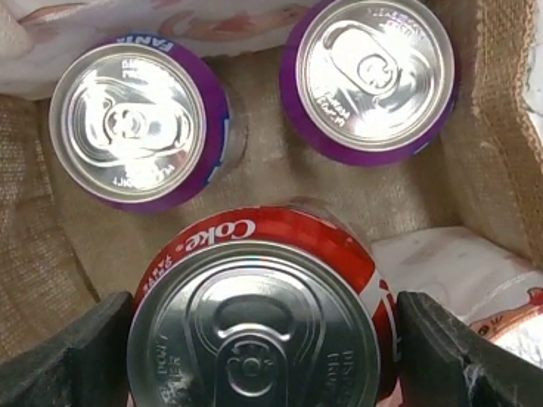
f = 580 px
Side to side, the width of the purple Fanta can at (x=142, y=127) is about 60 millimeters.
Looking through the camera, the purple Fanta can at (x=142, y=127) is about 199 millimeters away.
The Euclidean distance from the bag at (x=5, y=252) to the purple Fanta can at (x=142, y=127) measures 93 millimeters.
